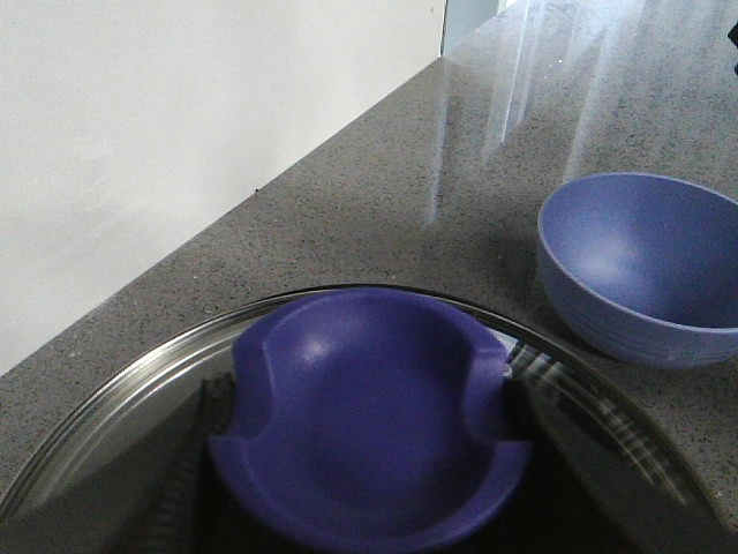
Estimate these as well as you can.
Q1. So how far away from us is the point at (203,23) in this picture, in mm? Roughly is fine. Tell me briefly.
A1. Approximately 382 millimetres.

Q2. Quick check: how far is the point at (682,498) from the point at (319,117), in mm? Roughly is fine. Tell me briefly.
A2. Approximately 504 millimetres.

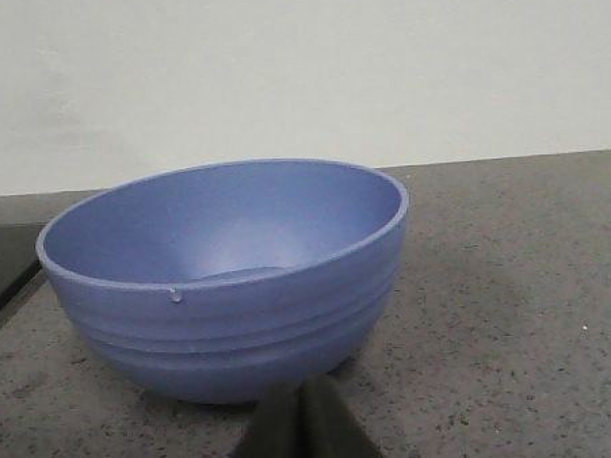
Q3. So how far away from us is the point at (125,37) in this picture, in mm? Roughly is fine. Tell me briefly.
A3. Approximately 544 millimetres.

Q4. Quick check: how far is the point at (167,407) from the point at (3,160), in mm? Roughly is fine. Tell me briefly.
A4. Approximately 392 millimetres.

